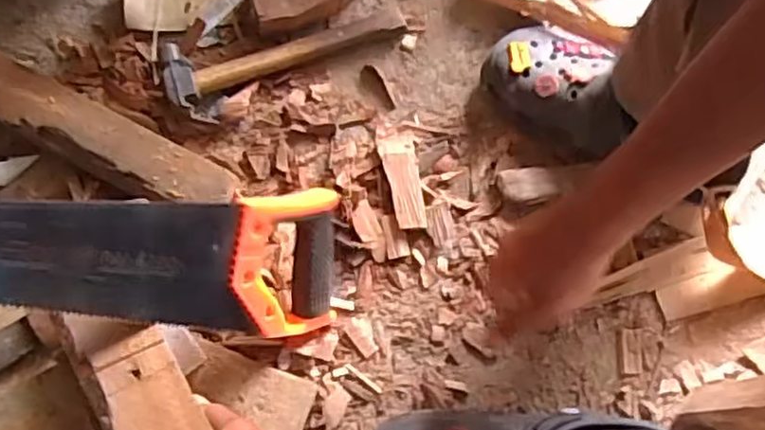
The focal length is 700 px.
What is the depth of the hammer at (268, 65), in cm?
68.4
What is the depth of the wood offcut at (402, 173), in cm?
66.2
